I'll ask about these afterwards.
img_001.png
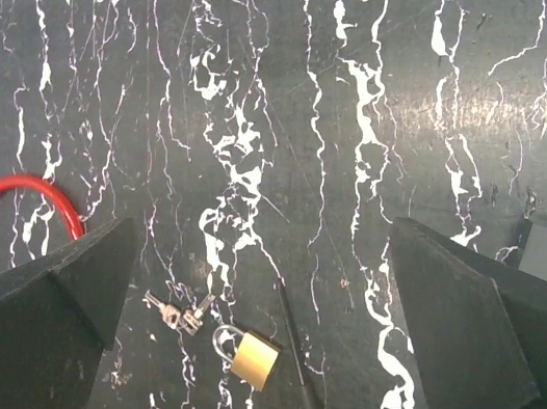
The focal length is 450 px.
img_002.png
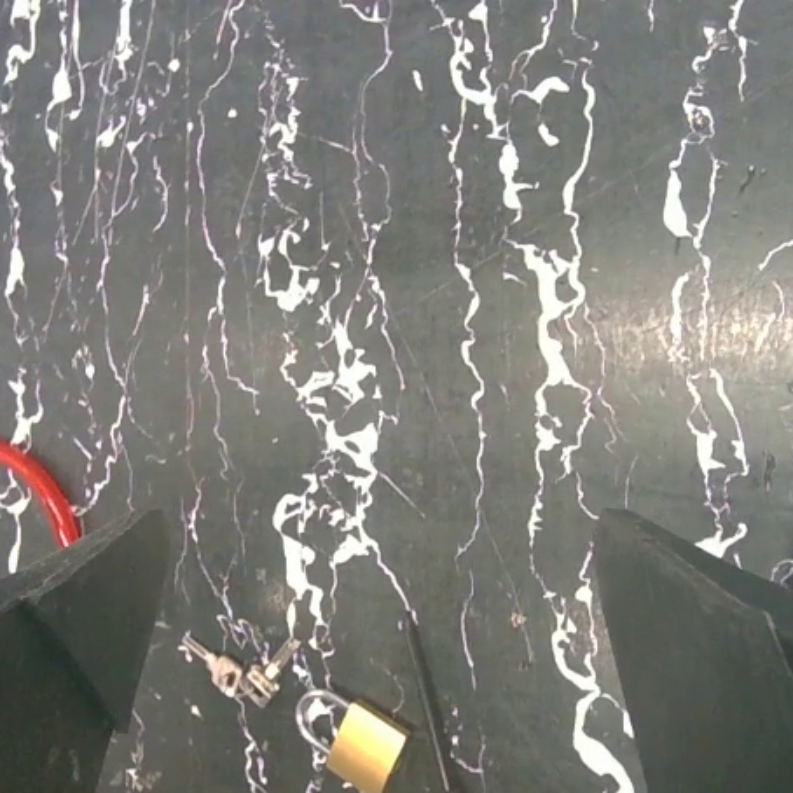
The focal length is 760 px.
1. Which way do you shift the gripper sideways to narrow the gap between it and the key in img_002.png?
left
